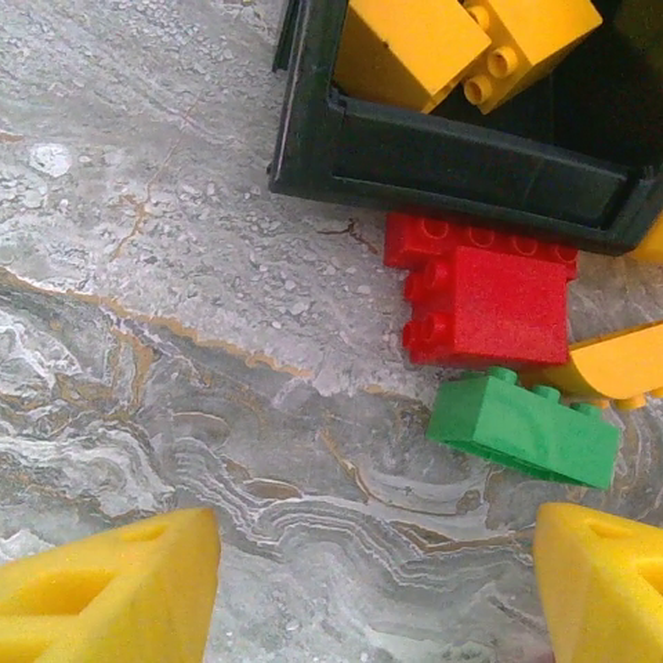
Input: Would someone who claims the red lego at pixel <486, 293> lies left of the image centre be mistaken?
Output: yes
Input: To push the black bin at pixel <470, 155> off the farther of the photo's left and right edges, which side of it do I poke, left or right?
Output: right
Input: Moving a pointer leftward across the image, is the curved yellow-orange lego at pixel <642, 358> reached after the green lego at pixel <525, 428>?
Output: no
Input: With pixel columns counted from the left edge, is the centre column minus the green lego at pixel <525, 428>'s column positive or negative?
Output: negative
